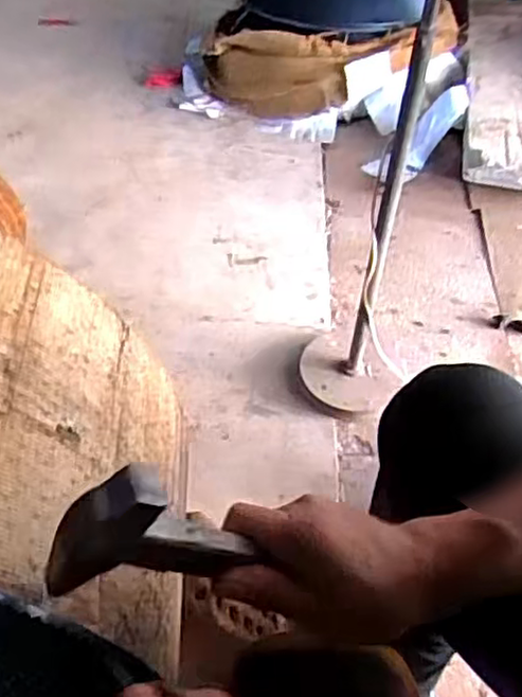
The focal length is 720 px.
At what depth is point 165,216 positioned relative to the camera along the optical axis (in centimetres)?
145.1

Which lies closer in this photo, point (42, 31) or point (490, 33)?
point (490, 33)

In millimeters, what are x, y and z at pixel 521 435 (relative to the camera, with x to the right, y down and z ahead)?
(226, 76, 628)

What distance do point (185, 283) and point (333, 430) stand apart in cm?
41.8

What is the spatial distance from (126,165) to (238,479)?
0.802 metres

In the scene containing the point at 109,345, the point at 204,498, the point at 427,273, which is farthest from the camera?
the point at 427,273

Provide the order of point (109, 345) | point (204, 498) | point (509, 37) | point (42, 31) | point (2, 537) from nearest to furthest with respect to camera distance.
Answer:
1. point (2, 537)
2. point (109, 345)
3. point (204, 498)
4. point (509, 37)
5. point (42, 31)

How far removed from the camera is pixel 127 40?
6.143ft

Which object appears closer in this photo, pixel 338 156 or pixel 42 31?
pixel 338 156

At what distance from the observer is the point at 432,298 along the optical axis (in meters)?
1.297

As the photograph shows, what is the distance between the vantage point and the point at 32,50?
1.874m

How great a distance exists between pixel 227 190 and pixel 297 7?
439mm

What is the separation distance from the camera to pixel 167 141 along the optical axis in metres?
1.607

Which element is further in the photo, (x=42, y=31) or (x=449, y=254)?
(x=42, y=31)

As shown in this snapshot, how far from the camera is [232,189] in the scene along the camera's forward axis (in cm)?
149.5

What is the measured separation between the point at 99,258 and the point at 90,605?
1.056 meters

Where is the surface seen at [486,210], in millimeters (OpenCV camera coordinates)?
(448, -274, 1448)

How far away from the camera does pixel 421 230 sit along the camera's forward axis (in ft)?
4.609

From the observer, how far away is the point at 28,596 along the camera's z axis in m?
0.350

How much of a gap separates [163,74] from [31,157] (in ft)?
1.317

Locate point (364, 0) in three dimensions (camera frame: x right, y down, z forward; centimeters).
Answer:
(22.3, -74.6, 157.4)

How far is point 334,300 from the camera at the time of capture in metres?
1.294

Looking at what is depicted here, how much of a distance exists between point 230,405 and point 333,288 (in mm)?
328
